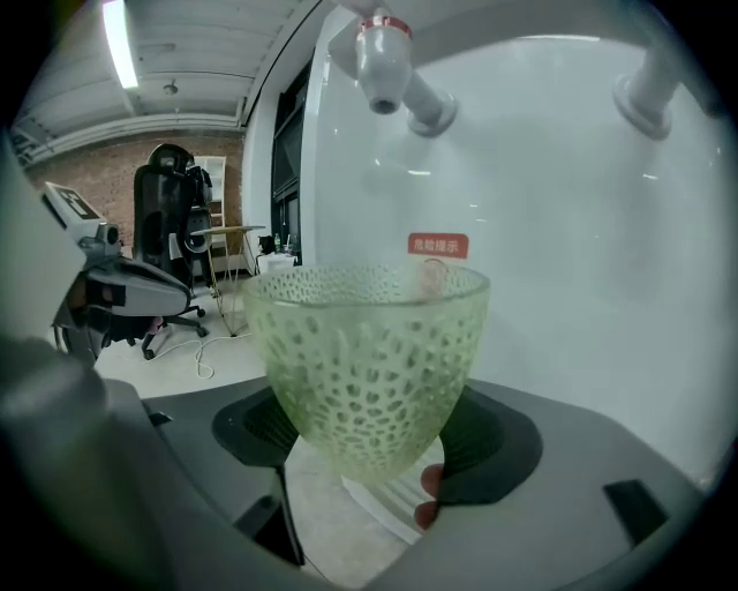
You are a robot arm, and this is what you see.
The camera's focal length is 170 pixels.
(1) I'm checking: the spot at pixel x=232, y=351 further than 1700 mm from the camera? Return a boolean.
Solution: false
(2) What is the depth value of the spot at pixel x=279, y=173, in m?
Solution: 1.753 m
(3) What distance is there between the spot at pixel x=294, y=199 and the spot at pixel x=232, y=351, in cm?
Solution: 169.3 cm
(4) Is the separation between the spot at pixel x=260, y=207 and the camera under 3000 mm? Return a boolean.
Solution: true
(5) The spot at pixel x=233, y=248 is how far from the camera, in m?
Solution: 2.512 m
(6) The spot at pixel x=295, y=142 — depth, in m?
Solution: 1.451 m
